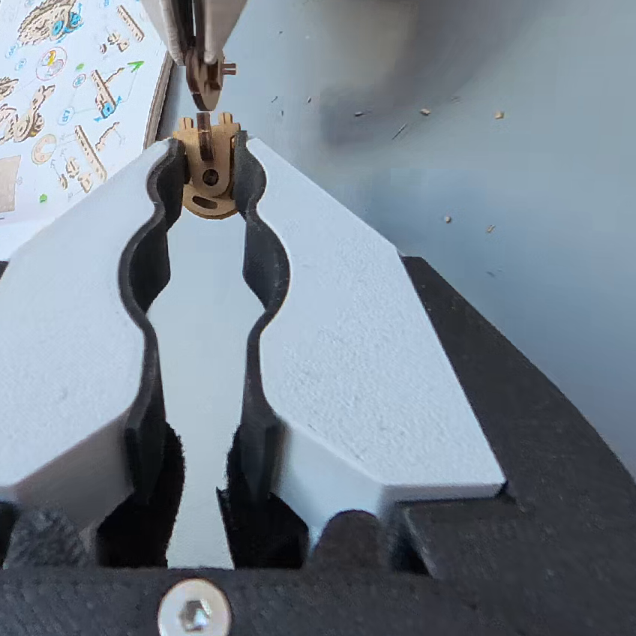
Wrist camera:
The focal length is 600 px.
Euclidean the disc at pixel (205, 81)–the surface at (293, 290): 10.1cm.
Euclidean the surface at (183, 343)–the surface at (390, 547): 14.0cm.
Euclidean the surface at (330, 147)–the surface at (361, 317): 12.2cm.
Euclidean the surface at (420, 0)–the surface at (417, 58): 2.3cm.
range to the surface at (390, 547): 7.1cm.
